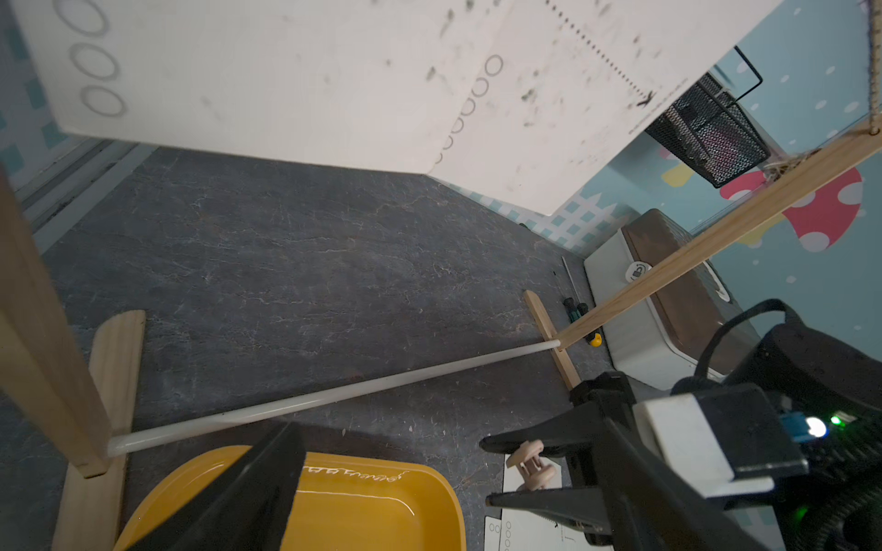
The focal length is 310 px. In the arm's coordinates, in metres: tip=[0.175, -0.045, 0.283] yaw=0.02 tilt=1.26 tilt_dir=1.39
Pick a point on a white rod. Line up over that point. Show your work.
White rod: at (124, 444)
Where the gripper would land: (283, 520)
Offset right in the picture ≈ -0.130 m
Offset up in the picture ≈ 0.040 m
Picture right, in the arm's axes = (cos(yaw), sin(yaw)) = (cos(0.02), sin(0.02)) = (1.000, 0.020)
Picture up, in the arm's axes = (-sin(yaw), cos(yaw)) = (-0.020, 1.000)
Move = offset right * picture right + offset up * picture up = -0.130 * (1.000, 0.020) + 0.040 * (-0.020, 1.000) = (-0.131, 0.037) m
Target = tip + move = (0.175, -0.045) + (-0.131, 0.037) = (0.044, -0.008) m
Length of the move = sqrt((-0.131)^2 + 0.037^2) = 0.136 m
Lined up to begin with (within 0.02 m)? 0.136 >= 0.02, so no
